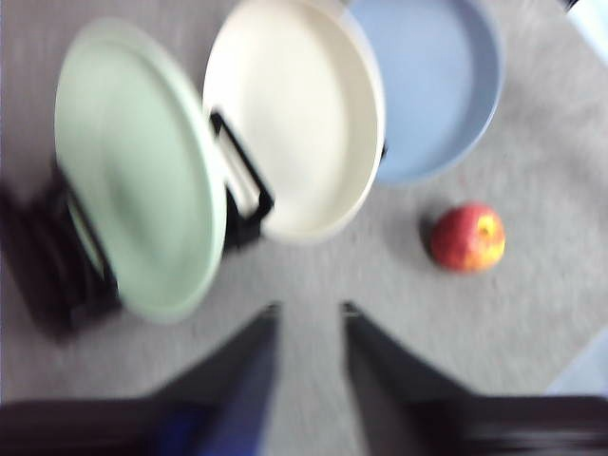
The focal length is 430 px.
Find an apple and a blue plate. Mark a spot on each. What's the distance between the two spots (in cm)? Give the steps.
Apple: at (467, 237), depth ≈ 45.7 cm
Blue plate: at (435, 47), depth ≈ 44.1 cm
Gap across the image ≈ 19.8 cm
Depth gap = 45.7 − 44.1 = 1.6 cm
Straight-line distance = √(gap across the image² + depth gap²) = √(19.8² + 1.6²) = 19.9 cm
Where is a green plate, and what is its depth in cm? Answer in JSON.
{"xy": [138, 157], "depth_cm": 33.7}
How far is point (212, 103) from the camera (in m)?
0.409
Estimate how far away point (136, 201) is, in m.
0.352
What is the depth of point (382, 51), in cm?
46.1
